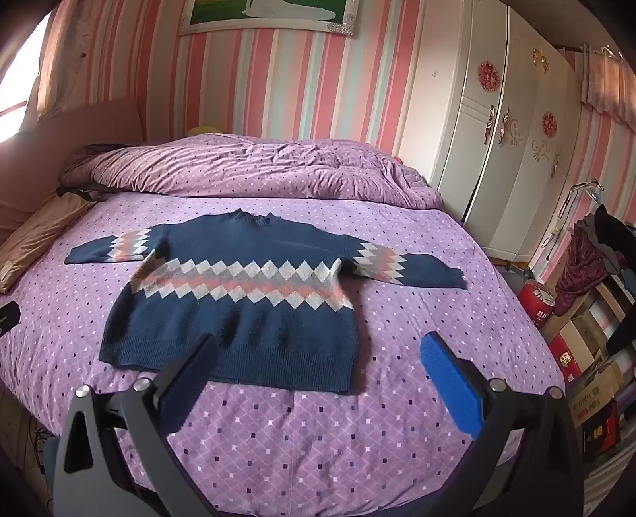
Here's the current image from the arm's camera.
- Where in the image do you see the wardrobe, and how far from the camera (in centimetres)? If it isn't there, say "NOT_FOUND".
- (497, 131), 111.9 cm
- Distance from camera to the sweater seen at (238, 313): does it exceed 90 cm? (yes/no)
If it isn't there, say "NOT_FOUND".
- no
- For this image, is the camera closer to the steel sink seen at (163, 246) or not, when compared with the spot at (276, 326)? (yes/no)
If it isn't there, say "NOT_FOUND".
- NOT_FOUND
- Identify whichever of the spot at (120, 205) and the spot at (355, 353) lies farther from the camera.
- the spot at (120, 205)
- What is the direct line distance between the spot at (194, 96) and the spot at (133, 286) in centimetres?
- about 174.3 cm
